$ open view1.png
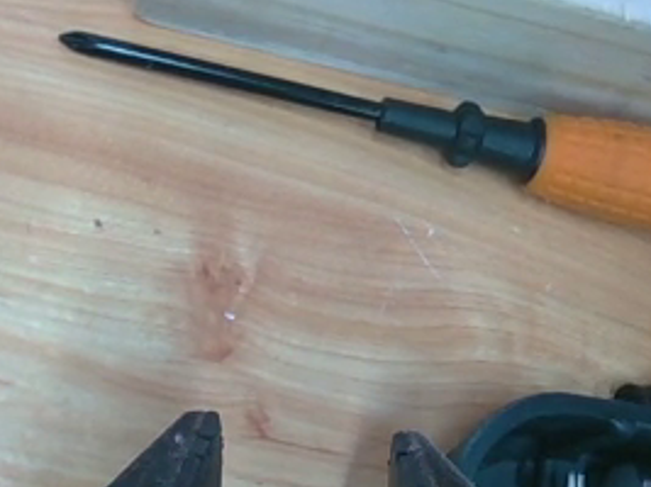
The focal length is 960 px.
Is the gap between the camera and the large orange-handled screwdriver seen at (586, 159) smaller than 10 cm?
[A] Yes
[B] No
B
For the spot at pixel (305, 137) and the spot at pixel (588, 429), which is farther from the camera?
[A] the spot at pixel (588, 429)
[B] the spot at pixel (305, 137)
B
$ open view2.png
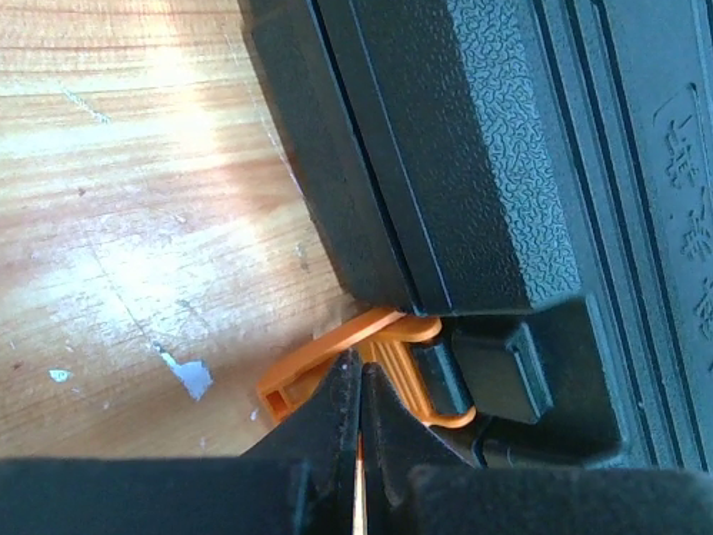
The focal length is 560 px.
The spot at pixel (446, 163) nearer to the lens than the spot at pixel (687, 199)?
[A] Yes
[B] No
A
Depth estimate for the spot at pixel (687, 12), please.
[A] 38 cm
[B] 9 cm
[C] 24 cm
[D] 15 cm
D
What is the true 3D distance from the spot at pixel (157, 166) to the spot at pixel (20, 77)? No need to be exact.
3 cm
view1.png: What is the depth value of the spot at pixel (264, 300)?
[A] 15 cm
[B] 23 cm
B
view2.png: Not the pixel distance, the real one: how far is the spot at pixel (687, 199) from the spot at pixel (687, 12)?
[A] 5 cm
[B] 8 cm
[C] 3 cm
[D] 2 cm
A
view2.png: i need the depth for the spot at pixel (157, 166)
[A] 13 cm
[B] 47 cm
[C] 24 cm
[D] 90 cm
A
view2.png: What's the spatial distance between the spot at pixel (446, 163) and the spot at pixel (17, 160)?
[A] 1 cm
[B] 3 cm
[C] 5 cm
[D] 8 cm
D
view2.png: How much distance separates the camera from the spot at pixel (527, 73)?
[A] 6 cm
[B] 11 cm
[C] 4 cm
B
